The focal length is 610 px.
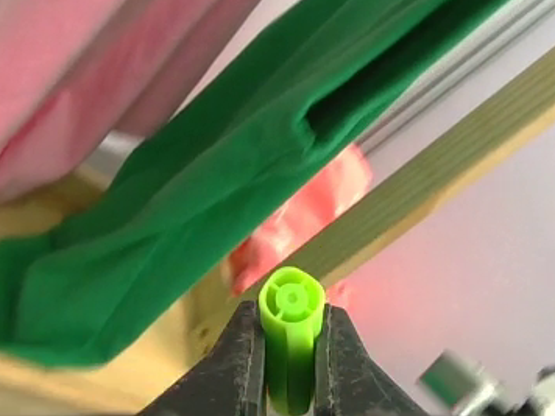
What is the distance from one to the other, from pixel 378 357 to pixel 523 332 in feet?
0.659

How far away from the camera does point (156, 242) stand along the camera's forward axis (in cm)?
34.2

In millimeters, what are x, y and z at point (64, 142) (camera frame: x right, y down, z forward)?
(-159, -49, 466)

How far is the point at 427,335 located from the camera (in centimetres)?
81.2

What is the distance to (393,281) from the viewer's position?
2.828 feet

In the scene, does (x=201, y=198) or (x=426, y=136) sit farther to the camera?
(x=426, y=136)

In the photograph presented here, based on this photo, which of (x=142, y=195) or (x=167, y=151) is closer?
(x=142, y=195)

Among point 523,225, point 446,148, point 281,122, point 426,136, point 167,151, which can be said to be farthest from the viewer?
point 426,136

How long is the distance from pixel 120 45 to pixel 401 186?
0.232 meters

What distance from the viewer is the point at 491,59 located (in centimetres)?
84.6

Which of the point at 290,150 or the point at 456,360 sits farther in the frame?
the point at 456,360

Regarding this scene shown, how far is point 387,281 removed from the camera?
86.7cm

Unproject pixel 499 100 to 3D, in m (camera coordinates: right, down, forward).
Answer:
(0.164, -0.079, 0.452)

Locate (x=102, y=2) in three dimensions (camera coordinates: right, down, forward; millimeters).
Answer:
(-89, -104, 318)

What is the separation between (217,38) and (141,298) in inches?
8.73

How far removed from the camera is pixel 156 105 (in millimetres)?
500

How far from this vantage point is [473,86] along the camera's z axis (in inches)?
33.81

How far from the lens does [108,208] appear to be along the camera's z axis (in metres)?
0.487

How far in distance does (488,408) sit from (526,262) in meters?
0.518

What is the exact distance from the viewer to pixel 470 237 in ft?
2.668

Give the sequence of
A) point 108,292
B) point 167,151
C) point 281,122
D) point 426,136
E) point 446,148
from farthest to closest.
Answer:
point 426,136, point 167,151, point 446,148, point 108,292, point 281,122

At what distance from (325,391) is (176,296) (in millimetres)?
277

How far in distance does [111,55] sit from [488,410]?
0.338 meters
